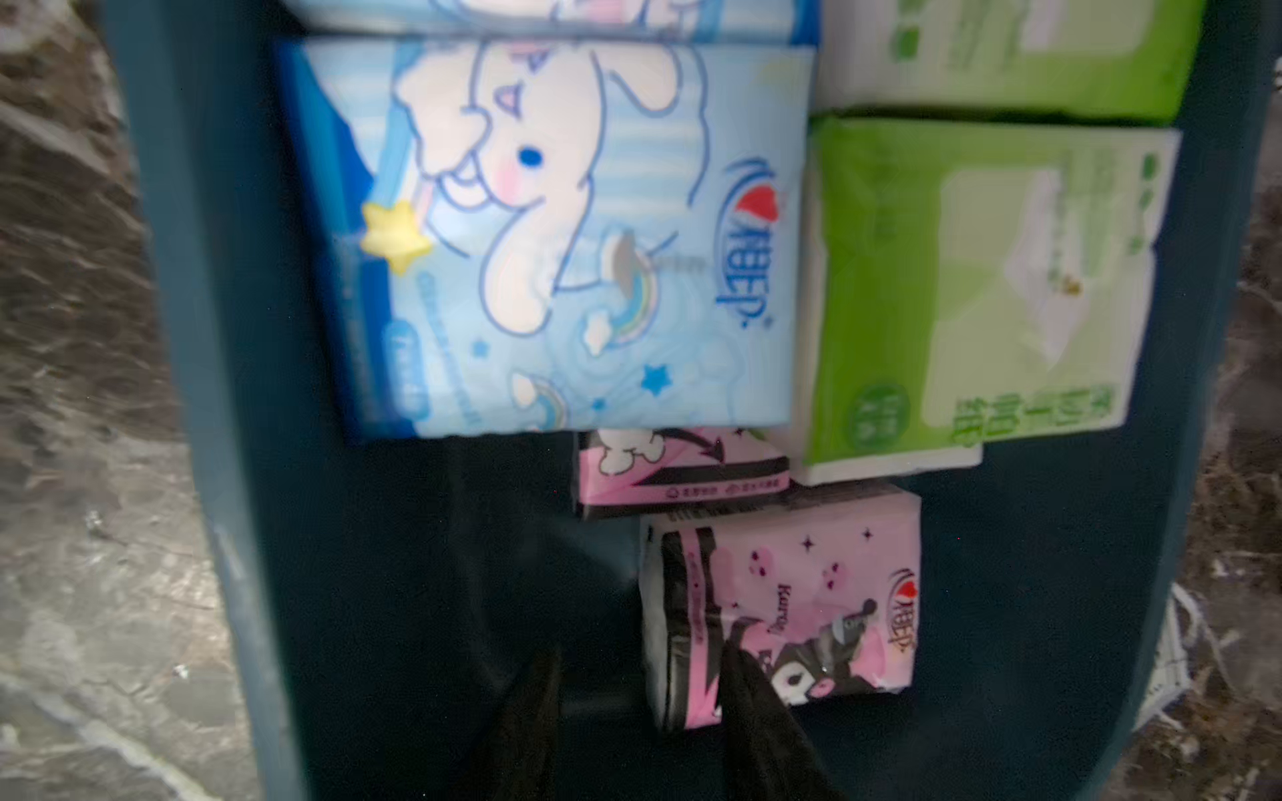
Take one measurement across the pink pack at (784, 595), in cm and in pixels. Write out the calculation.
Real size ~ 4.8 cm
Opposite edges: (768, 508), (804, 703)
Size in the image = sqrt((804 - 768)**2 + (703 - 508)**2) = 198 px
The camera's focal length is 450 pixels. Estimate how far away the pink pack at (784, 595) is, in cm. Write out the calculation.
Depth = focal length * real size / size in the image = 450 * 4.8 / 198 = 10.9 cm
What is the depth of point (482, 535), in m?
0.121
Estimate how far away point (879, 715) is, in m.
0.123
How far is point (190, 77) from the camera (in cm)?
4.5
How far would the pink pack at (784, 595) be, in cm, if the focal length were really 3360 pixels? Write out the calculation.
Depth = focal length * real size / size in the image = 3360 * 4.8 / 198 = 81.5 cm
